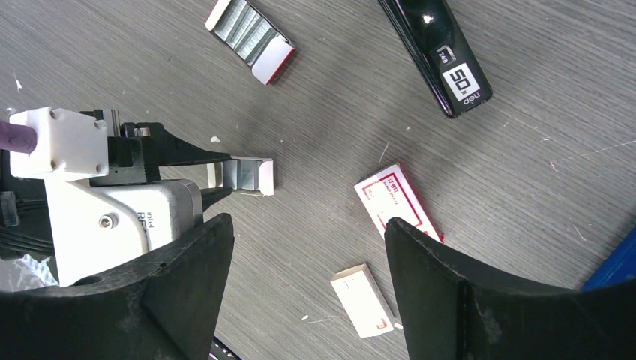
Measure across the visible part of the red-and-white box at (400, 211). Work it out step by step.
True size ~ 3.6 cm
Opposite edges: (377, 226), (419, 201)
Size in pixels = sqrt((419 - 377)**2 + (226 - 201)**2) = 49 px
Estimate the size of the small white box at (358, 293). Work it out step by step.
True size ~ 5.7 cm
Opposite edges: (347, 270), (379, 334)
Size in pixels = sqrt((379 - 347)**2 + (334 - 270)**2) = 72 px
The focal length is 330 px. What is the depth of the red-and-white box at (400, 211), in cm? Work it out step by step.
Distance = focal length * true size / size in pixels = 330 * 3.6 / 49 = 24.2 cm
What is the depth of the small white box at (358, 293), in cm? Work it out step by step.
Distance = focal length * true size / size in pixels = 330 * 5.7 / 72 = 26.1 cm
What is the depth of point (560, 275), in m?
0.220
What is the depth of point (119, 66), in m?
0.318
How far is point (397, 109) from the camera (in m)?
0.236
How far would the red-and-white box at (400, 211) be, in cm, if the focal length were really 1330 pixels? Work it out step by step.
Distance = focal length * true size / size in pixels = 1330 * 3.6 / 49 = 97.7 cm
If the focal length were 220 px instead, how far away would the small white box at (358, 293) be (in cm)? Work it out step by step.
Distance = focal length * true size / size in pixels = 220 * 5.7 / 72 = 17.4 cm
